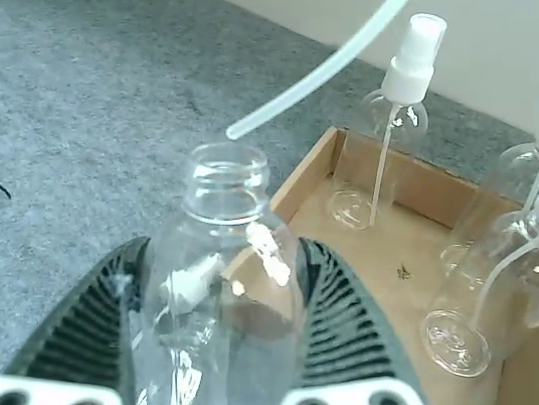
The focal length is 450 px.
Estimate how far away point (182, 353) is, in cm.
10.9
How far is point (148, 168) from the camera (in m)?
0.327
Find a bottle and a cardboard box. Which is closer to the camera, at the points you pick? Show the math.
Bottle: pixel (392, 122), depth ≈ 24.9 cm
Cardboard box: pixel (432, 197), depth ≈ 30.8 cm
Comparison: 24.9 < 30.8
Closer to the camera: bottle
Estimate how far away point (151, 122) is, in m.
0.366
